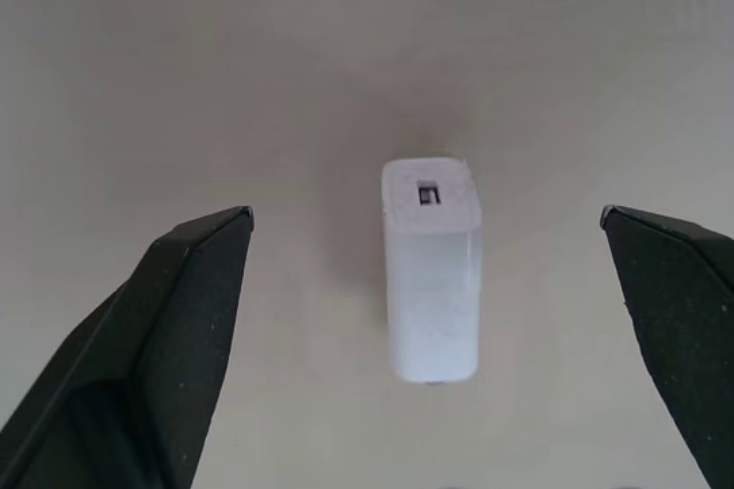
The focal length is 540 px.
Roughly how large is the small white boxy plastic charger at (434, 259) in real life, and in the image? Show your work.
Real size ≈ 5.5 cm
Endpoints: (429, 157), (440, 383)
Apparent size = √((440 − 429)² + (383 − 157)²) = 226 px
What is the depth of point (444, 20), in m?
0.129
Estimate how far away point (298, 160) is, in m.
0.143
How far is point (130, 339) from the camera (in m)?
0.062
